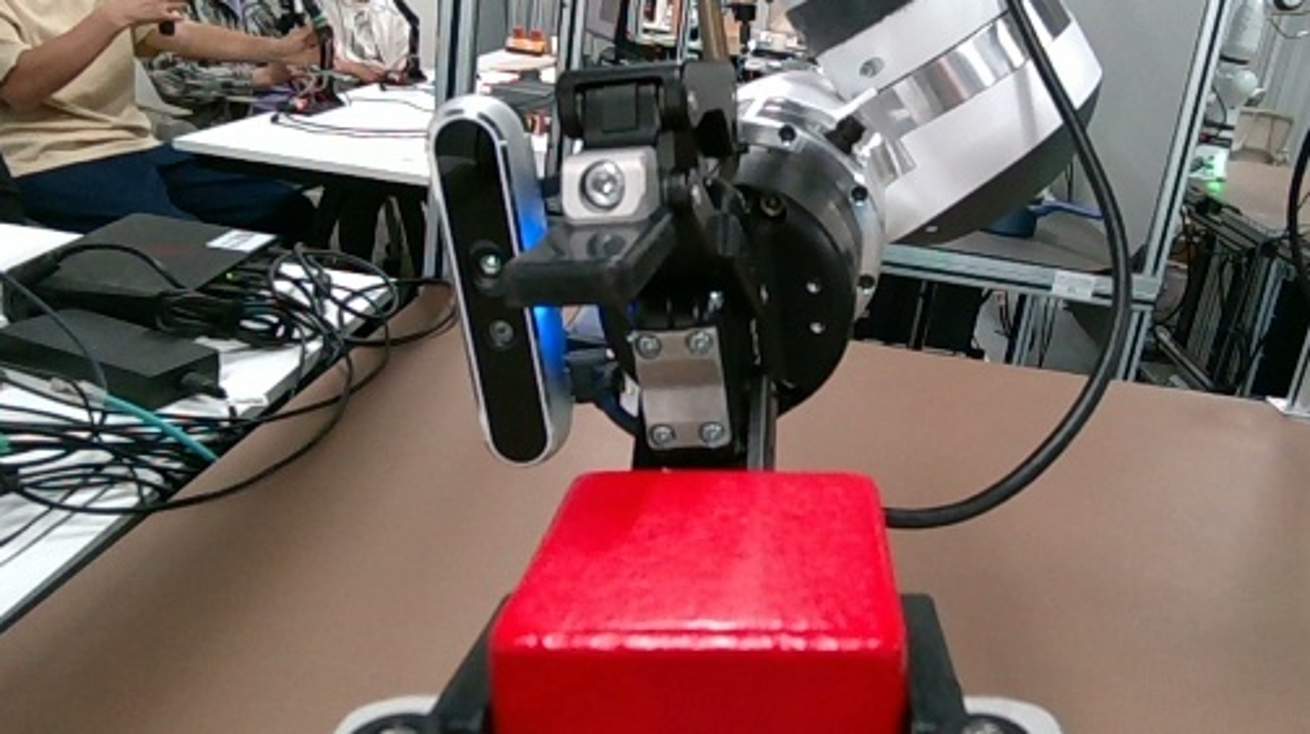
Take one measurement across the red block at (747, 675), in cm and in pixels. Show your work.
True size ≈ 4.9 cm
Endpoints: (490, 675), (907, 675)
Apparent size = 907 − 490 = 417 px
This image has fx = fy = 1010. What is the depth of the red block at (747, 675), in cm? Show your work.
Distance from the camera = focal length × true size ÷ apparent size = 1010 × 4.9 ÷ 417 = 11.9 cm
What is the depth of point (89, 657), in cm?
61.4
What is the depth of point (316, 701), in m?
0.607
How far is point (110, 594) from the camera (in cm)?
67.3
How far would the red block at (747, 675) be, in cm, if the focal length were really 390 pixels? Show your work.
Distance from the camera = focal length × true size ÷ apparent size = 390 × 4.9 ÷ 417 = 4.6 cm
